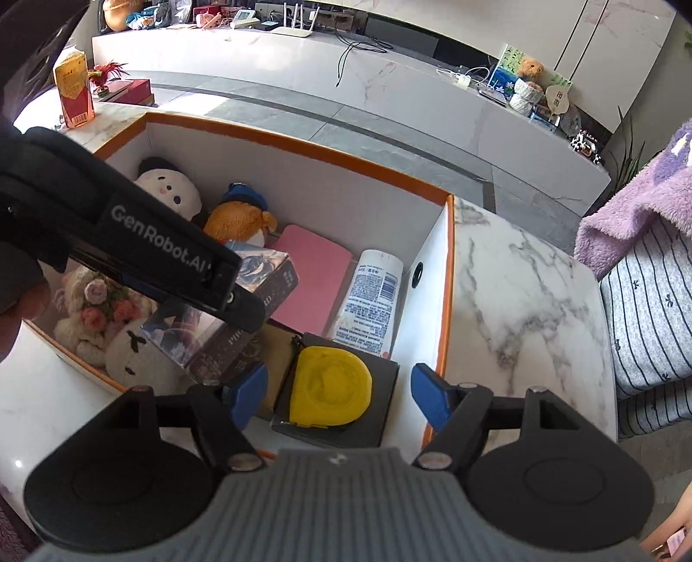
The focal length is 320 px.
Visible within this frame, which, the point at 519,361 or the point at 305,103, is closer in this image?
the point at 519,361

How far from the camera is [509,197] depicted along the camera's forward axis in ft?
4.125

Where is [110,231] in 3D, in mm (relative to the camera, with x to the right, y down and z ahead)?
(-55, -14, 63)

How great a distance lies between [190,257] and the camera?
0.272 ft

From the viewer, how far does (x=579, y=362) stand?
314 millimetres

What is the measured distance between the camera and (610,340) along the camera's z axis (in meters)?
0.350

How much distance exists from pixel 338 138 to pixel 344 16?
31.00 inches

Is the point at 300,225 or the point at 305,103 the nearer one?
the point at 300,225

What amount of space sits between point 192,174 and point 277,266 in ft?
0.581

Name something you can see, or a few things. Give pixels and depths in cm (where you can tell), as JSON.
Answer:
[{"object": "long white counter", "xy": [346, 78], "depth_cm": 129.3}, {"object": "orange carton", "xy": [75, 89]}, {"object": "red box", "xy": [129, 91], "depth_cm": 65.8}, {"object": "yellow tape measure", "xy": [331, 387], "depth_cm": 18.8}]

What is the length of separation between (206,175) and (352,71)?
4.451 feet

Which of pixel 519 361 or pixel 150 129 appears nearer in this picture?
pixel 150 129

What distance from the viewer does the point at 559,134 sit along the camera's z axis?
120.1 cm

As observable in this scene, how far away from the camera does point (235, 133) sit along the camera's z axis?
23.4 centimetres

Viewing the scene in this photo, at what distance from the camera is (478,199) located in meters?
1.175

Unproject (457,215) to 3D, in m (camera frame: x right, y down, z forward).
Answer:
(0.159, -0.103, 0.409)

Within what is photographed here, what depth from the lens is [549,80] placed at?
1.086m

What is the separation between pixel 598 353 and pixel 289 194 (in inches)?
17.08
